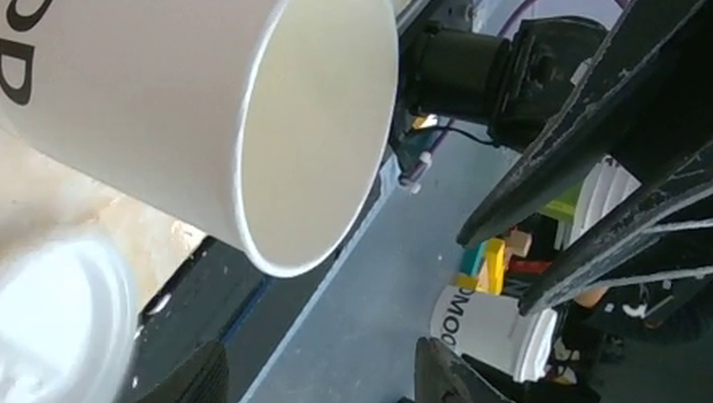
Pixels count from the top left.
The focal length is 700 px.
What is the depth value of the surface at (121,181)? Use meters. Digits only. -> 0.194
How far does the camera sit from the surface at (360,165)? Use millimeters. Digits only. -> 231
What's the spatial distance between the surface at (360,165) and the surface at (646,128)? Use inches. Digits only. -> 3.5
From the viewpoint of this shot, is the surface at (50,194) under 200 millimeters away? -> no
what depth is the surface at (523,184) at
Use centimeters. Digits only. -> 18.9
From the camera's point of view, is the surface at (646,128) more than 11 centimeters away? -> yes
